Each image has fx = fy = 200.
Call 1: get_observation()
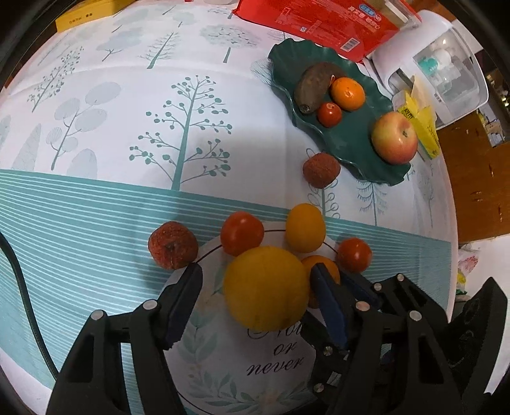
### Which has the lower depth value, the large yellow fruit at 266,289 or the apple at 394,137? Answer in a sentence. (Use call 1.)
The large yellow fruit is nearer the lens.

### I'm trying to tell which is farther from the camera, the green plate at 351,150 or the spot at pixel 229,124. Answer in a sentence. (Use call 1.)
The green plate at 351,150 is farther.

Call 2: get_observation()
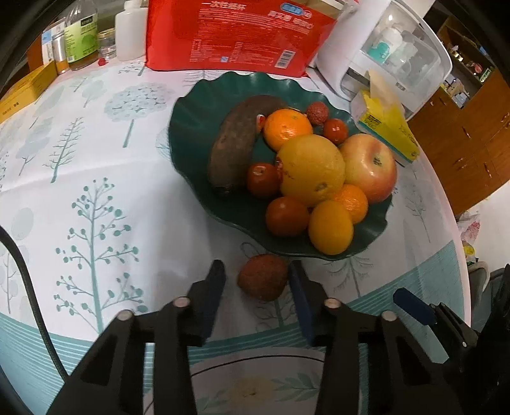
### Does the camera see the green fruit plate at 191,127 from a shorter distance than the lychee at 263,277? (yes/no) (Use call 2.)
No.

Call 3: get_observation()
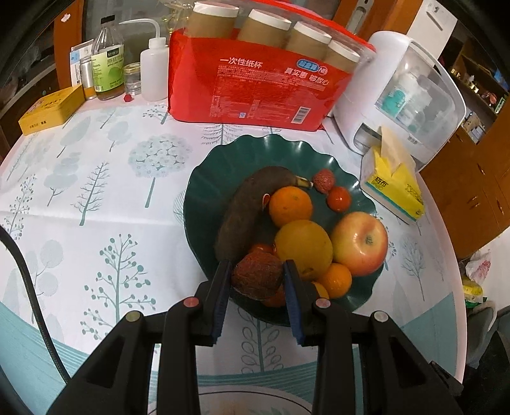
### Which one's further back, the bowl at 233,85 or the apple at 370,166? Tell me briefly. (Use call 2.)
the bowl

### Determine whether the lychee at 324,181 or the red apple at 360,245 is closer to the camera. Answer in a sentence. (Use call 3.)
The red apple is nearer.

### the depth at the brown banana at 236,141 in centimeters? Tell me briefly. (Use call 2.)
13.4 centimetres from the camera.

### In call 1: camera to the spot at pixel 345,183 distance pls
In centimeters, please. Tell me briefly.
18.9 centimetres from the camera.

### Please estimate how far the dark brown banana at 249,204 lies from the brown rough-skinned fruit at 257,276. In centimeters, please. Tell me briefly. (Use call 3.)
Around 8.3 centimetres.

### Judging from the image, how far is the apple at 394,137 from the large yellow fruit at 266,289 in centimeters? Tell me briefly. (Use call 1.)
Just about 22.0 centimetres.

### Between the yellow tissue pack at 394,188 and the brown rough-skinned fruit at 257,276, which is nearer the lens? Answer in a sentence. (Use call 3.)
The brown rough-skinned fruit sits closer.

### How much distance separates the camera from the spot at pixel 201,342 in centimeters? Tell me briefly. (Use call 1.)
Roughly 12.1 centimetres.

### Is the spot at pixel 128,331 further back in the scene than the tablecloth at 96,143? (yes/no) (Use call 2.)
No.

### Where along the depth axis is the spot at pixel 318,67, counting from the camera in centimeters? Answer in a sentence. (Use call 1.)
I'd estimate 16.9 centimetres.

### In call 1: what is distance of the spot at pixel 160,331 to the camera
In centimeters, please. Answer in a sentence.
It's 6.0 centimetres away.

